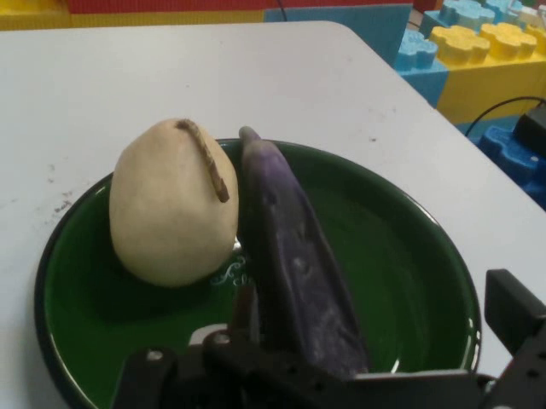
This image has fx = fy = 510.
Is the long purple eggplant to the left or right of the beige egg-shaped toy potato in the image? right
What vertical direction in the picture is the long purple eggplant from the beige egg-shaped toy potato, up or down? down
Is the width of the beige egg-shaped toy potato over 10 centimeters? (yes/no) no
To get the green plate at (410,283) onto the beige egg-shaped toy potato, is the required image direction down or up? up
